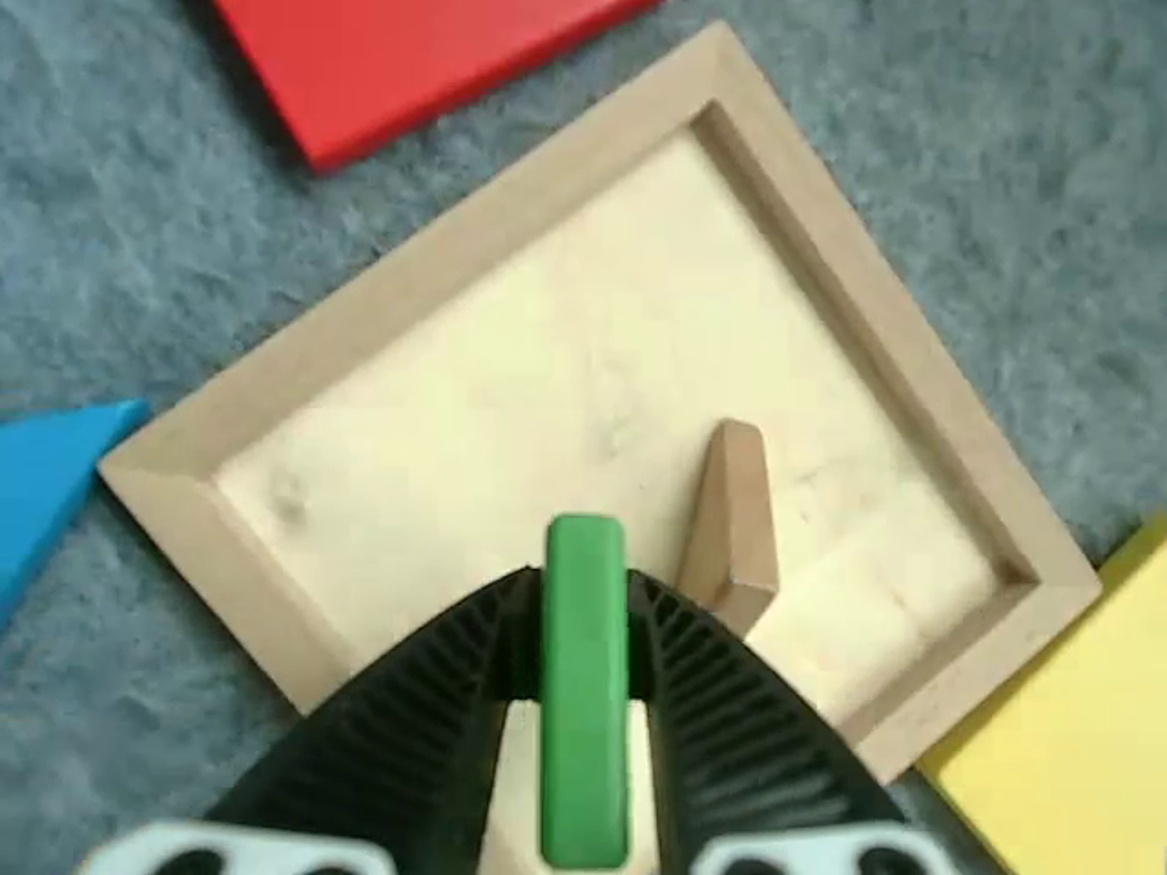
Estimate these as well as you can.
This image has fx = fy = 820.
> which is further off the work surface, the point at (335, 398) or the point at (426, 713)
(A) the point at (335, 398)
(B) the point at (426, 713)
(B)
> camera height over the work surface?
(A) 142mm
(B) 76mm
(A)
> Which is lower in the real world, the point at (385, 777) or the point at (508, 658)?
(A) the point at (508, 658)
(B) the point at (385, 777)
(A)
